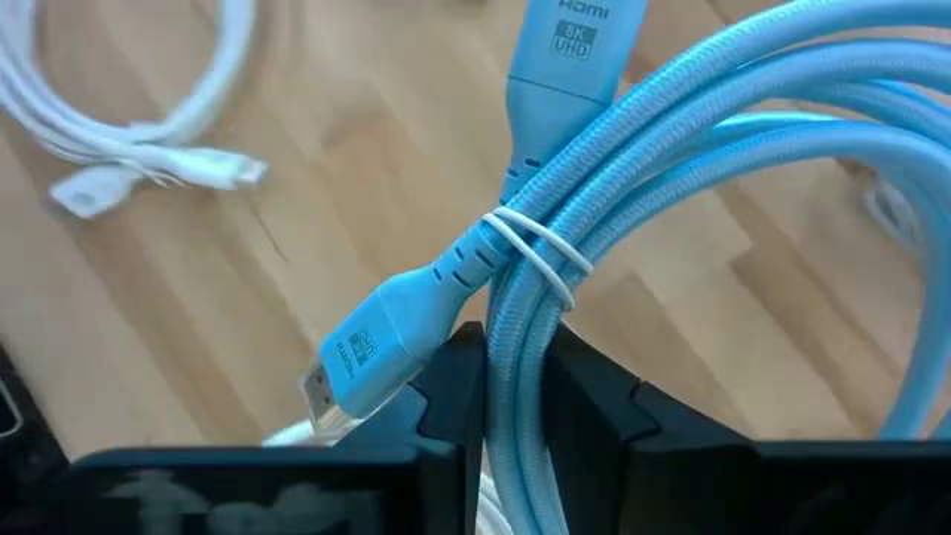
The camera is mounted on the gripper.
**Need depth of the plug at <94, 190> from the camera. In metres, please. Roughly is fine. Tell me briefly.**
The plug at <94, 190> lies at roughly 0.22 metres from the camera.

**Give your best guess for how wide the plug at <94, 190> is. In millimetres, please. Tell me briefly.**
In reality, the plug at <94, 190> is 19 millimetres wide.

